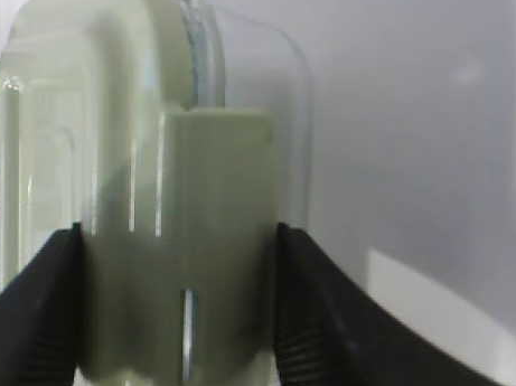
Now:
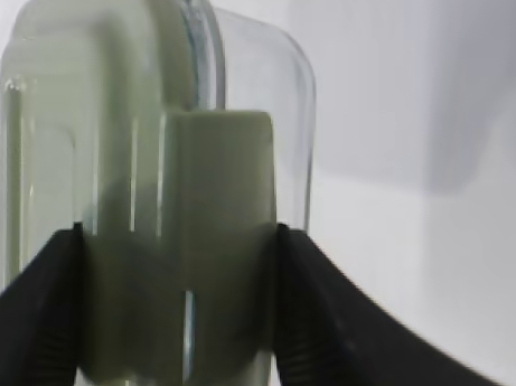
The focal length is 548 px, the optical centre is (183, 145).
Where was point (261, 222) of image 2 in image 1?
moved
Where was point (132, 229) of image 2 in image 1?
moved
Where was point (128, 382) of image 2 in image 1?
moved
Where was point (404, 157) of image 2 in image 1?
hidden
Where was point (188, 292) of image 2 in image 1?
moved
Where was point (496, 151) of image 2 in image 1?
[249, 51]
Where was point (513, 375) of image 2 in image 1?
hidden
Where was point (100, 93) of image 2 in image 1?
moved
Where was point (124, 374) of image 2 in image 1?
moved
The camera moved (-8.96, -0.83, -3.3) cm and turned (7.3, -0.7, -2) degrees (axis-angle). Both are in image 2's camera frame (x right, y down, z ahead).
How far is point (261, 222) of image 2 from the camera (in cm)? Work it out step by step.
Same point in image 1: it moved, so can't triangulate
Depth by eye: about 11.3 cm
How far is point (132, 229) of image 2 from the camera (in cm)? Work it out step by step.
Same point in image 1: it moved, so can't triangulate
Depth by eye: about 10.9 cm
